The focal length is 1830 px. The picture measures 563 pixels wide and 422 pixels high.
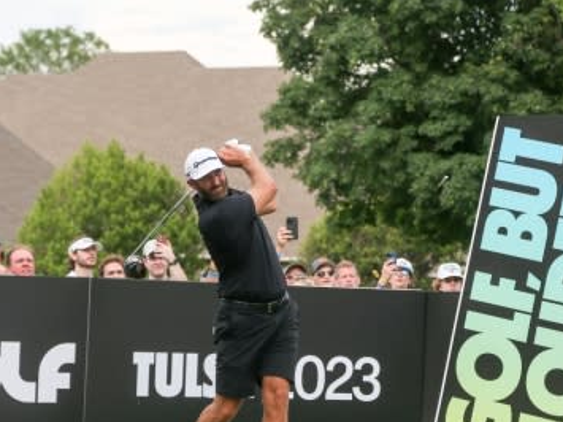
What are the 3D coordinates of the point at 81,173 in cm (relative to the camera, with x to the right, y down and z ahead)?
(-577, -108, 5263)

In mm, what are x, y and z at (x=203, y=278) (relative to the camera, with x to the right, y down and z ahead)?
(-633, 549, 14869)

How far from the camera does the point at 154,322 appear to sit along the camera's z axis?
518 inches

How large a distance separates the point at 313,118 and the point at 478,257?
2720 centimetres

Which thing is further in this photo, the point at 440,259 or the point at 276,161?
the point at 440,259

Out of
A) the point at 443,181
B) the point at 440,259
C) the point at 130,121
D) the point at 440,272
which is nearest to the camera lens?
the point at 440,272

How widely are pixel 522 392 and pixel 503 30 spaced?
2607 centimetres

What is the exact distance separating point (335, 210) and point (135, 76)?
26551 millimetres

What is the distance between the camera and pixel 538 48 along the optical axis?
1514 inches

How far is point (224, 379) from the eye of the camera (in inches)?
387

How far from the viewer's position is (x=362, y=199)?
133 ft

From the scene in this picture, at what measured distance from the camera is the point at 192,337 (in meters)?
13.3

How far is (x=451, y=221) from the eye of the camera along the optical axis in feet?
126

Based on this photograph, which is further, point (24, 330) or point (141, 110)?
point (141, 110)

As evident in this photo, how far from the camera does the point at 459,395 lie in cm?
1350

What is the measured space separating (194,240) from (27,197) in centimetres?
1041

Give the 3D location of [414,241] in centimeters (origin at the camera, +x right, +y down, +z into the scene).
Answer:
(319, 74, 4385)

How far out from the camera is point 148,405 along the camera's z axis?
13.1m

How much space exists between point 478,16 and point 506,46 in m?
1.75

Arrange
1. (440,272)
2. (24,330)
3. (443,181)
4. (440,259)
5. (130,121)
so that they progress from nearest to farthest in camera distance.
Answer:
1. (24,330)
2. (440,272)
3. (443,181)
4. (440,259)
5. (130,121)

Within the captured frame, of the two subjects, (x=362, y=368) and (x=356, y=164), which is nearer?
(x=362, y=368)

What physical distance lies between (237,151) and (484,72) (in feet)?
94.3

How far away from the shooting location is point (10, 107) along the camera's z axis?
6774 cm
